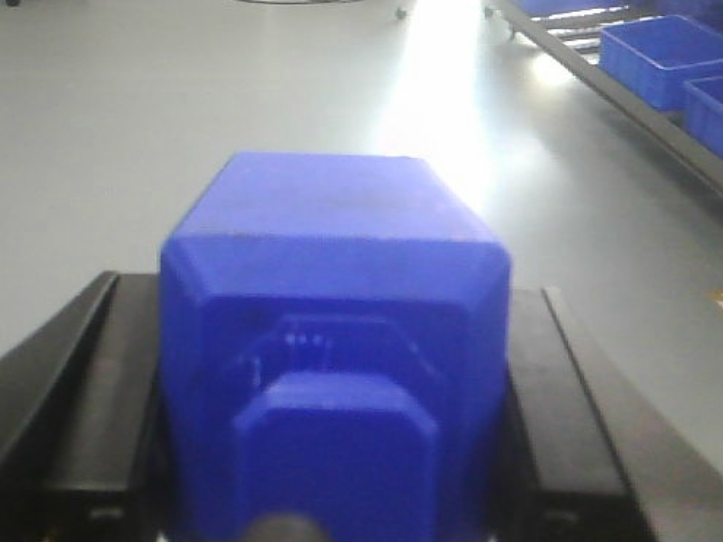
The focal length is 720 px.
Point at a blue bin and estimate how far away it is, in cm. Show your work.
Pixel: (335, 288)
Opposite edges: (161, 351), (505, 362)
Size in the image = √((505 - 161)² + (362 - 351)²) = 344 px
Real size ≈ 4.1 cm
Distance = focal length · real size / size in the image = 720 · 4.1 / 344 = 8.6 cm
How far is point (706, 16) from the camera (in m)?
2.618
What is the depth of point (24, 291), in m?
1.685
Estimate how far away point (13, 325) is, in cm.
159.0
